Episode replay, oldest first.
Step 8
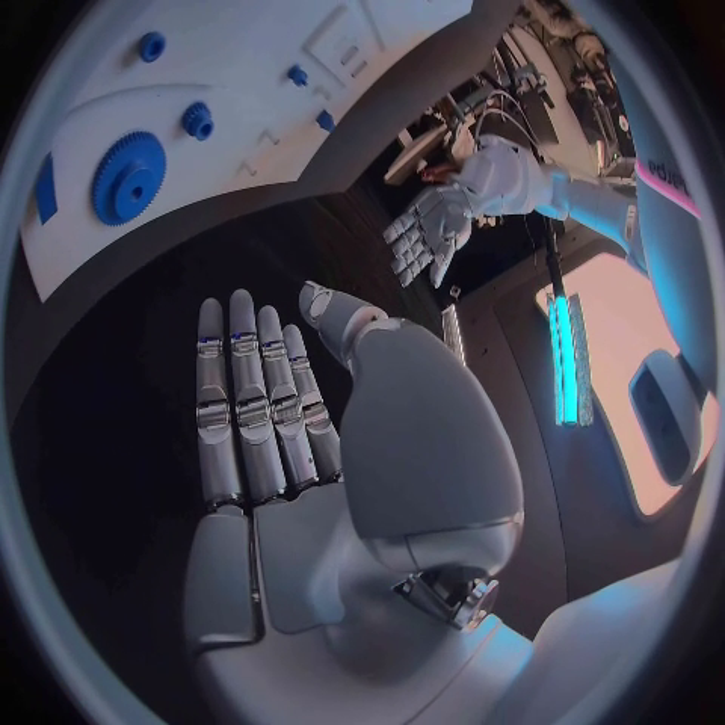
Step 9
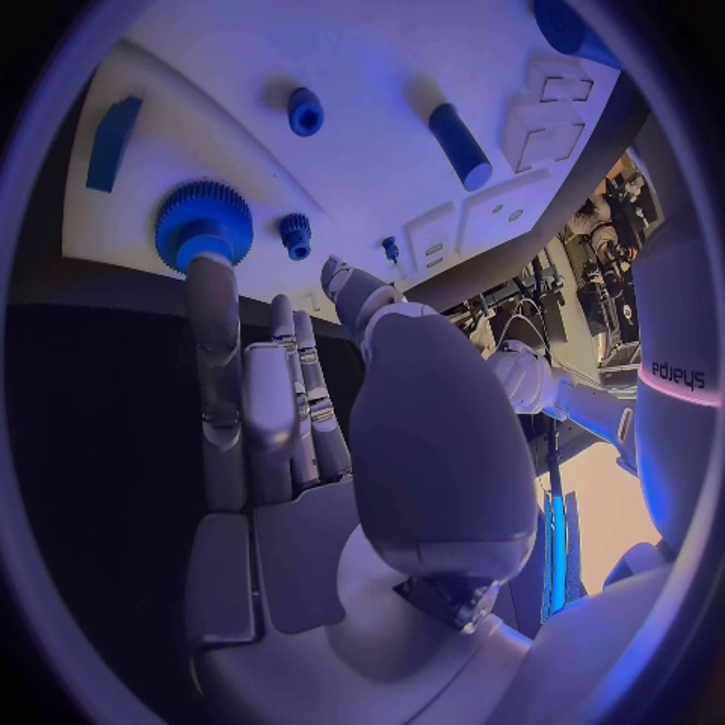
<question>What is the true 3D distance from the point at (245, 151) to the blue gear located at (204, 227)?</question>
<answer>0.04 m</answer>
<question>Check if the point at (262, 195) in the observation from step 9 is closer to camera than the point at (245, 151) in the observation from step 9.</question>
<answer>no</answer>
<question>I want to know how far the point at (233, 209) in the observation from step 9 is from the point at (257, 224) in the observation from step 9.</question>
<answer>0.03 m</answer>
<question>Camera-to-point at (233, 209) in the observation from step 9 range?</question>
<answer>0.09 m</answer>
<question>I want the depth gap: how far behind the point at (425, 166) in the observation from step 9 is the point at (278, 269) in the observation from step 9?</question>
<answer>0.06 m</answer>
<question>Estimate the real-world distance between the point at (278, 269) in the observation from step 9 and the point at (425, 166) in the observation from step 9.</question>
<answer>0.15 m</answer>
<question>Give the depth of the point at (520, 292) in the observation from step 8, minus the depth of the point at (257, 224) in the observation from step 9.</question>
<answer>1.79 m</answer>
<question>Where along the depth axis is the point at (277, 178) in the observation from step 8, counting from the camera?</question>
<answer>0.28 m</answer>
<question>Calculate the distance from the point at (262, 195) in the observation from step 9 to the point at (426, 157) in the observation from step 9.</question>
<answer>0.11 m</answer>
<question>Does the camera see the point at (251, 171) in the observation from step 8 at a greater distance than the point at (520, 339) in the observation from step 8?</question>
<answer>no</answer>
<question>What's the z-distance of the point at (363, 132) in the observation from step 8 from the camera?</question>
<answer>0.35 m</answer>
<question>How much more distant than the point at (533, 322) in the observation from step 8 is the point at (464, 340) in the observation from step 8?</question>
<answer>0.62 m</answer>
